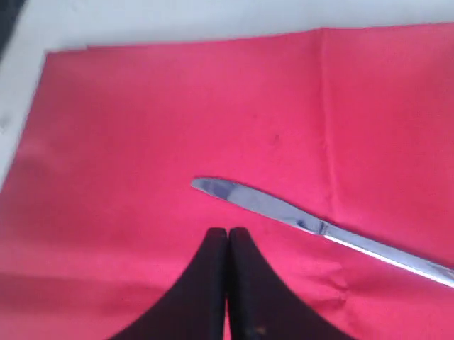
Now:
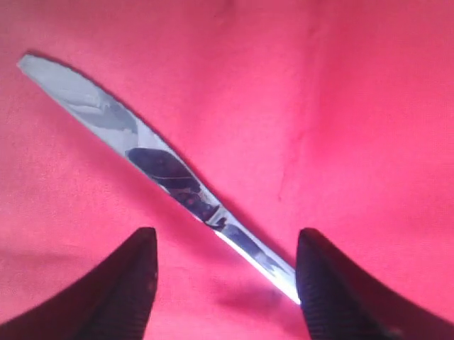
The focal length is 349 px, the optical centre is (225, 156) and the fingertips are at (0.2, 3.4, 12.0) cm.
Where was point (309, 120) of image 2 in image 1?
[334, 184]
